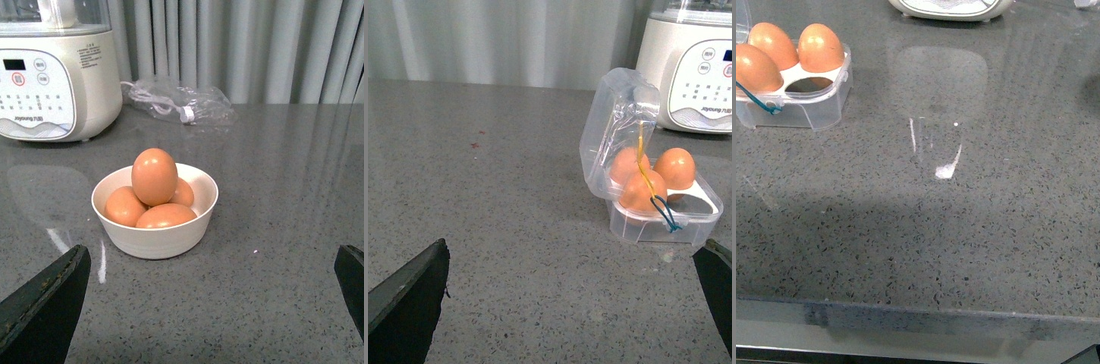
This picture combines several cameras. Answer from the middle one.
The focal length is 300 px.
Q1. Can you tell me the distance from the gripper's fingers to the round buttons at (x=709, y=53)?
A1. My estimate: 45.0 centimetres.

